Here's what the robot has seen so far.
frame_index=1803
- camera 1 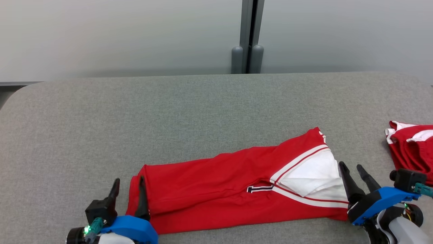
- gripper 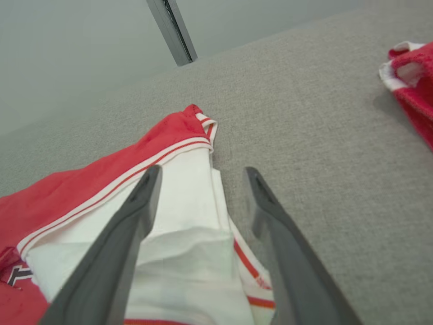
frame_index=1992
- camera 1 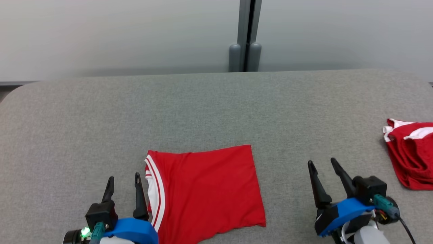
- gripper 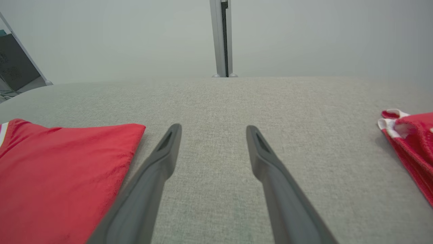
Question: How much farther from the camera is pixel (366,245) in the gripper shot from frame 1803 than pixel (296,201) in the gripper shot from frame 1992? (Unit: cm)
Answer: 5.1 cm

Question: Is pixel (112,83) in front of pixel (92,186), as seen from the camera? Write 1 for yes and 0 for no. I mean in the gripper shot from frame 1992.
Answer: 0

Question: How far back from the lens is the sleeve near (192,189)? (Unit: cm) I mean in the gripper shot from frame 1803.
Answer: ~15.0 cm

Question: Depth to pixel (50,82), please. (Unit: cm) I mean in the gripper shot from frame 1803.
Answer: ~65.7 cm

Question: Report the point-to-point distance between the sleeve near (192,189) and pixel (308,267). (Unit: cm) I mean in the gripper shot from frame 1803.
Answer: ~9.7 cm

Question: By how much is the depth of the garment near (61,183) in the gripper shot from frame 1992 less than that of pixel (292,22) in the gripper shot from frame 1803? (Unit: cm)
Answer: 38.7 cm

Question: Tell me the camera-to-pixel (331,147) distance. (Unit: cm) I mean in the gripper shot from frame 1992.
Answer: ~18.6 cm

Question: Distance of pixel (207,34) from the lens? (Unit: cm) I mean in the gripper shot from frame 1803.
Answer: ~56.6 cm

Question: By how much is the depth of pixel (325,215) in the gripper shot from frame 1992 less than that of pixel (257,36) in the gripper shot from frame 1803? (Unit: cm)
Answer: 43.1 cm

